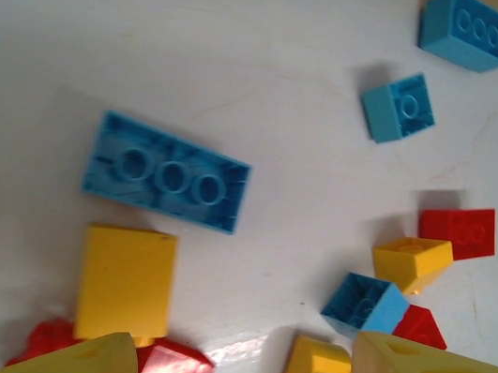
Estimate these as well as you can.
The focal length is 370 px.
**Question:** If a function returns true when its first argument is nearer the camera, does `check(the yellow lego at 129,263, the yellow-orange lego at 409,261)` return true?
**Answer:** yes

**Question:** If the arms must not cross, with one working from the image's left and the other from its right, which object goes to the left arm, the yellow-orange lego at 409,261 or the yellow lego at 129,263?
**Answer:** the yellow lego

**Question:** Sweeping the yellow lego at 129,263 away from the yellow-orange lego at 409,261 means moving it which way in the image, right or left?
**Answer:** left

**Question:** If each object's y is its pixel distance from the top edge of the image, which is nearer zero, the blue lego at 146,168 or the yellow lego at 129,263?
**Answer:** the blue lego

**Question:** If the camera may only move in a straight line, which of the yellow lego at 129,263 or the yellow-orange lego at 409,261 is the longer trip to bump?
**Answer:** the yellow-orange lego

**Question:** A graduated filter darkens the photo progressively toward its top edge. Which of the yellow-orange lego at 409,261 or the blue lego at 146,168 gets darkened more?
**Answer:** the blue lego

